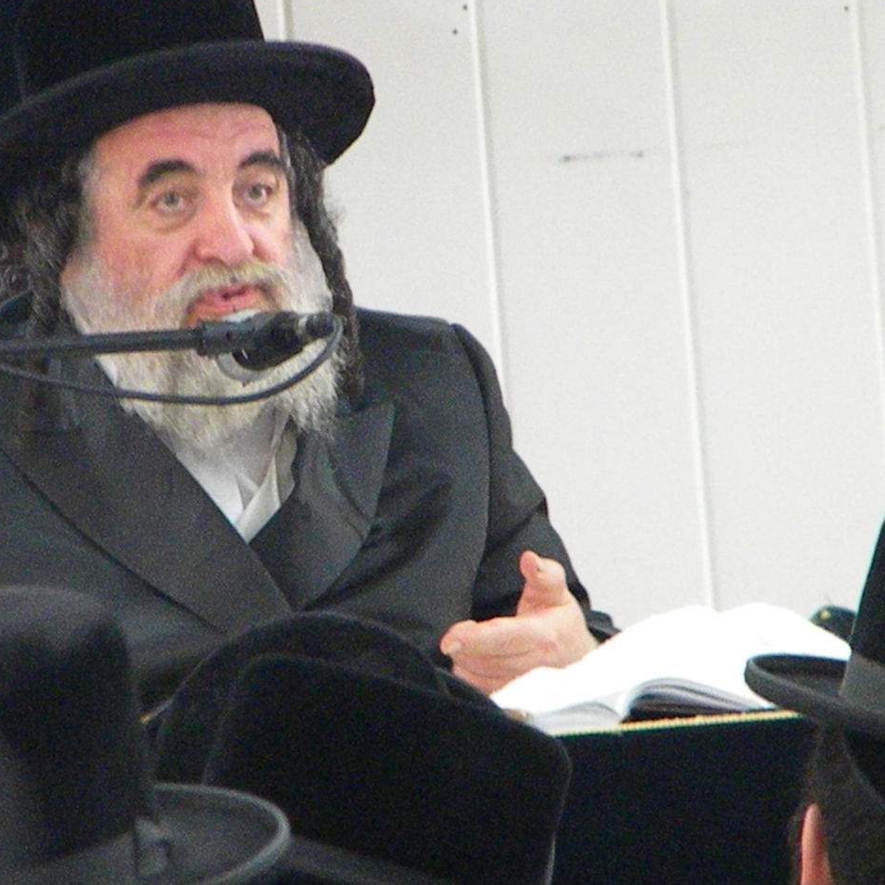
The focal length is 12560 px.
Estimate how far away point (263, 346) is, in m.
8.873
